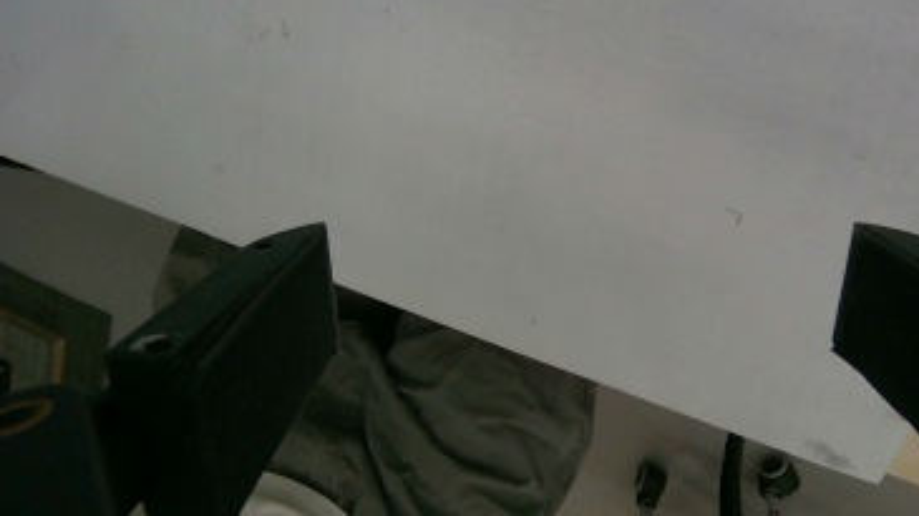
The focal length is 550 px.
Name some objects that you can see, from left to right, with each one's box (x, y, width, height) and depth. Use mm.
1. gray cloth: [156, 229, 438, 287]; 410 mm
2. black cable connector: [634, 461, 33, 52]; 1008 mm
3. black cable connector: [758, 453, 43, 63]; 900 mm

